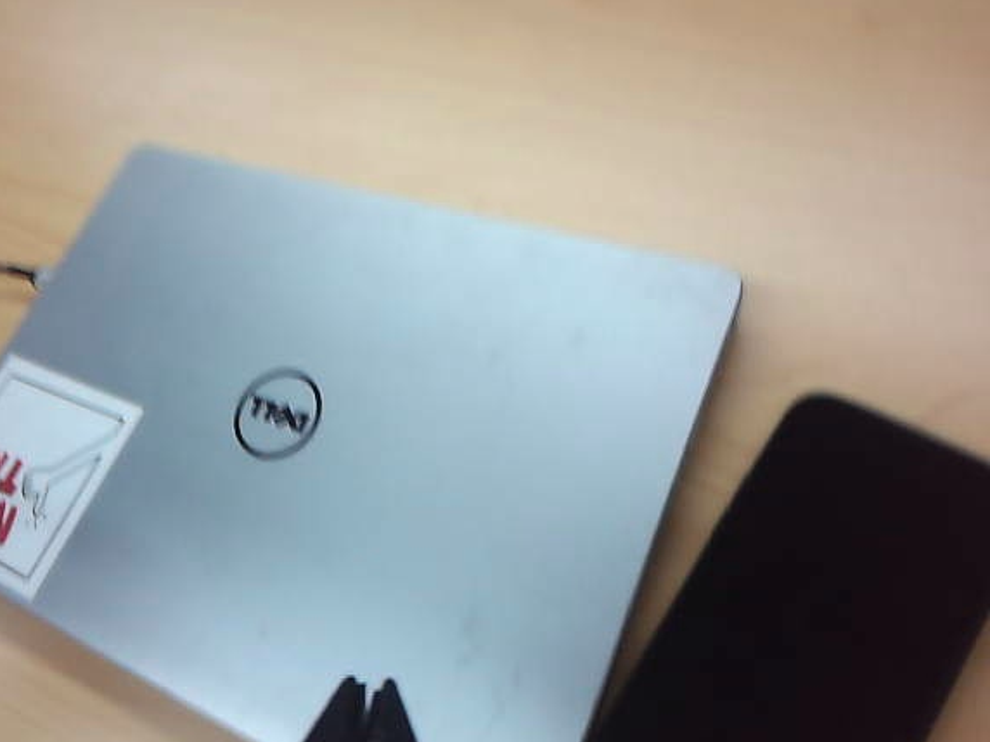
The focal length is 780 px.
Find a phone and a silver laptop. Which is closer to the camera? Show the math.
Phone: at (788, 687), depth ≈ 24.9 cm
Silver laptop: at (303, 434), depth ≈ 32.6 cm
Compare the depths: 24.9 < 32.6
Closer to the camera: phone
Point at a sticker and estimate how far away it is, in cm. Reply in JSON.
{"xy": [33, 452], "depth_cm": 35.8}
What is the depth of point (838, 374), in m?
0.298
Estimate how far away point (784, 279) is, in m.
0.319
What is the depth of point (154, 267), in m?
0.385
